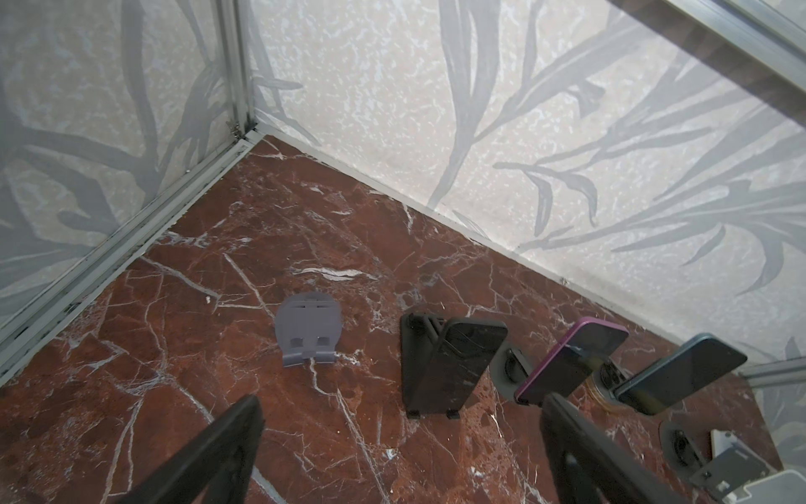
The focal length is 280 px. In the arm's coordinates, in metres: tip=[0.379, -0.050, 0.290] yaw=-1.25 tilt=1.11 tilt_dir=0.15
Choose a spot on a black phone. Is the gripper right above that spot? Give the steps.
Black phone: pixel (448, 370)
Spot straight below the gripper: (315, 450)
Offset right in the image ≈ 0.123 m
Offset up in the image ≈ 0.067 m
Image right, in the arm's axes = (cos(yaw), sin(yaw)) = (cos(-1.25), sin(-1.25)) = (0.315, -0.949)
Image up, in the arm's axes = (-sin(yaw), cos(yaw)) = (0.949, 0.315)
Move = offset right * image right + offset up * image up = 0.123 * (0.315, -0.949) + 0.067 * (0.949, 0.315) = (0.102, -0.096) m
Goal = tip + move = (0.379, -0.050) + (0.102, -0.096) = (0.481, -0.146) m
Distance to move = sqrt(0.102^2 + (-0.096)^2) = 0.140 m
Lined up (within 0.02 m)? 0.140 >= 0.02, so no
